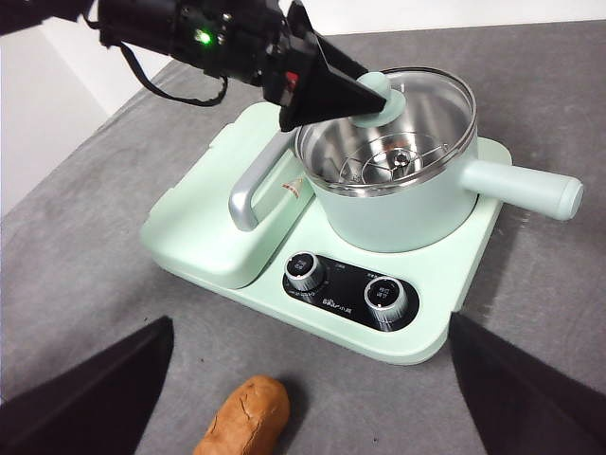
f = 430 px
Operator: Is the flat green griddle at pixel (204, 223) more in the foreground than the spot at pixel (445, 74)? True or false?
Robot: False
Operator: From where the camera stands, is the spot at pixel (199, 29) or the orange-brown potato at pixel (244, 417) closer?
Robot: The spot at pixel (199, 29)
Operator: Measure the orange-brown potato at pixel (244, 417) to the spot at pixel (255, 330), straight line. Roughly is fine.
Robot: 12 centimetres
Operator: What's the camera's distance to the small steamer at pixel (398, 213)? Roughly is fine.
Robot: 35 centimetres
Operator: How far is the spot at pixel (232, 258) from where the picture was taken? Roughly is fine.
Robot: 41 centimetres
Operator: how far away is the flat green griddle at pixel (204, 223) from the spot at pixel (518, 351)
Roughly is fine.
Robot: 39 centimetres
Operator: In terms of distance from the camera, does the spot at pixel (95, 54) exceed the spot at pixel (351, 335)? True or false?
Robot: True
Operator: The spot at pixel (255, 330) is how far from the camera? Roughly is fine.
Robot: 46 centimetres
